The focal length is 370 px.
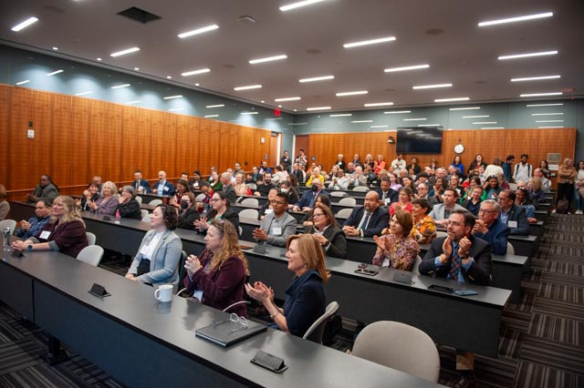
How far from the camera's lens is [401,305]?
9.57 ft

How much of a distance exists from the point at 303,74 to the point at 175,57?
345 cm

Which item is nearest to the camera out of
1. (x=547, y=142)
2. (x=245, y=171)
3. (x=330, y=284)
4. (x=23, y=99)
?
(x=330, y=284)

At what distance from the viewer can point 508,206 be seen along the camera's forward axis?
5.14 m

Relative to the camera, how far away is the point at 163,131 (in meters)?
12.6

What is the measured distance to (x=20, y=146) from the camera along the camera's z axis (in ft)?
30.4

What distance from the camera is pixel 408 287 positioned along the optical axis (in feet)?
9.32

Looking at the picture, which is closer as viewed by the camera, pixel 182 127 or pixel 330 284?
pixel 330 284

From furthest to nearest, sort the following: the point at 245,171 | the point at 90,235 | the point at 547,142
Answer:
the point at 245,171 > the point at 547,142 > the point at 90,235

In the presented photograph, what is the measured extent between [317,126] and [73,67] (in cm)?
1081

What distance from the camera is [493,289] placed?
112 inches

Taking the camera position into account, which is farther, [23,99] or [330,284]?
[23,99]

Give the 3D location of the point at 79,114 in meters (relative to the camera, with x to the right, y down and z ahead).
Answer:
(-5.92, -2.23, 10.41)

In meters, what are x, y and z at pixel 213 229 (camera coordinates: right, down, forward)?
(-0.60, 0.27, 2.83)

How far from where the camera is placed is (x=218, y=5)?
6.13 m

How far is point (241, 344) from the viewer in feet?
5.91

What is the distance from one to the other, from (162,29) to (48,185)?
4266 millimetres

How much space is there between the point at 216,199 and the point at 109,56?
7.15 metres

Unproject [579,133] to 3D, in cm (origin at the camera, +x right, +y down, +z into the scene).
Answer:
(972, -205, 1259)

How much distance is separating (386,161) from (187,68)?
9483 millimetres

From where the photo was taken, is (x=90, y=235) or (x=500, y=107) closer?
(x=90, y=235)

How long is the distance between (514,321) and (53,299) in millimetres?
4266

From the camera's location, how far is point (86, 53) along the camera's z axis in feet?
31.1
